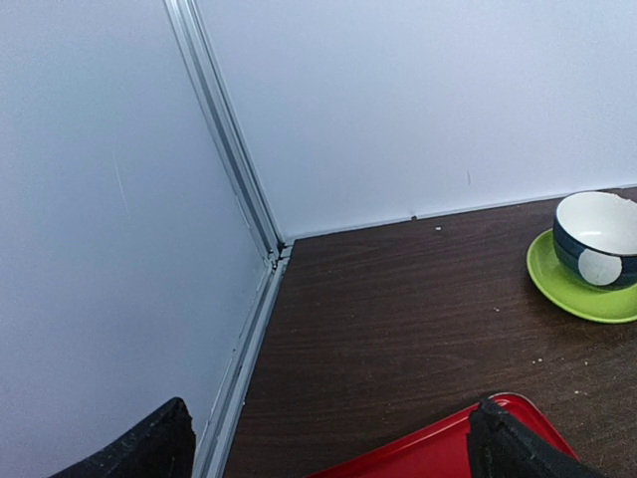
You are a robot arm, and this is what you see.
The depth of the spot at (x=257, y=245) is 0.50m.
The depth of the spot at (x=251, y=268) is 0.47m.
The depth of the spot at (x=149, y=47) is 0.29m.
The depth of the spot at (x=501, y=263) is 0.34m.
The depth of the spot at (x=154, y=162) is 0.30m.
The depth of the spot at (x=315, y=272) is 0.41m.
